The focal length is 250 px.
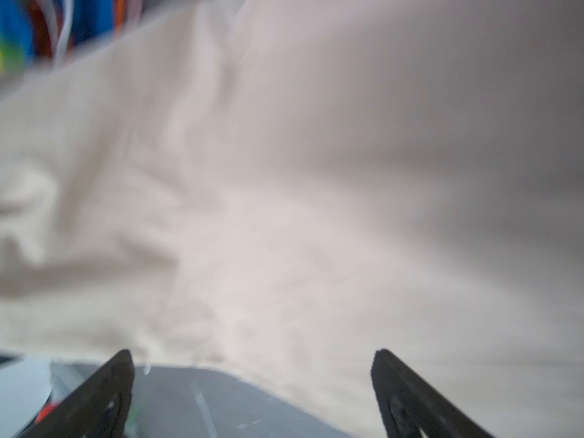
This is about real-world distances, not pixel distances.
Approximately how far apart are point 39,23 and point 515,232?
1.380 feet

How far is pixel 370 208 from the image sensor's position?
17.4cm

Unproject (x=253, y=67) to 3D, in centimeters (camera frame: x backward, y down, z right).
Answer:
(-19.8, -11.5, -3.3)

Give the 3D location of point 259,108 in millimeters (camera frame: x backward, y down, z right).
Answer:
(-199, -84, -28)

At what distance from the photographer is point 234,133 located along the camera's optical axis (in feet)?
0.666

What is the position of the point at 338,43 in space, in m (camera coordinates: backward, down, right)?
(-0.177, -0.114, 0.031)

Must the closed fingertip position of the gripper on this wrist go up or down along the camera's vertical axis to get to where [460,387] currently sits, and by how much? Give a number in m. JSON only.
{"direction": "down", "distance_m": 0.042}

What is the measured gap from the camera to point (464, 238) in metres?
0.154

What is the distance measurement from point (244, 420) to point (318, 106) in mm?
277

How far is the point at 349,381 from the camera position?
18.7cm

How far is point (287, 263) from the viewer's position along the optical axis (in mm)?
200

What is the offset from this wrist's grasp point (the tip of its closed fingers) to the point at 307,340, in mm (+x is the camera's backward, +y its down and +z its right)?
(-106, 40, 25)

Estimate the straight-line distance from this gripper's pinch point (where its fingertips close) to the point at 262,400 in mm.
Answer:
170

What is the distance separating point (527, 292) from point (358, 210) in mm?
91

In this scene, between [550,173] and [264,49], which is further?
[264,49]

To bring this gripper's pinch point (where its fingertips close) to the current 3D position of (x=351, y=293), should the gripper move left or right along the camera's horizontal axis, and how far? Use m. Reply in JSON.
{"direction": "right", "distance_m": 0.055}

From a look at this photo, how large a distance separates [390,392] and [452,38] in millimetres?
171

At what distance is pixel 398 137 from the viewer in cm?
16.5

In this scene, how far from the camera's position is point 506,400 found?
0.150m

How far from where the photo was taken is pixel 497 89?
14.5 centimetres

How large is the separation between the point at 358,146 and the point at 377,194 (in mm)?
33

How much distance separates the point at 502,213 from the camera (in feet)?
0.482

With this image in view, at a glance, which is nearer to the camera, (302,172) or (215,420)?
(302,172)

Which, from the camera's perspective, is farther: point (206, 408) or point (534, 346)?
point (206, 408)

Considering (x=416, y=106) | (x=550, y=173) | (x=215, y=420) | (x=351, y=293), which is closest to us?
(x=550, y=173)

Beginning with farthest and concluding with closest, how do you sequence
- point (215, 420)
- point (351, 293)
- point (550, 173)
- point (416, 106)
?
point (215, 420) > point (351, 293) > point (416, 106) > point (550, 173)

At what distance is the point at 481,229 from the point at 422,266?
3.5 centimetres
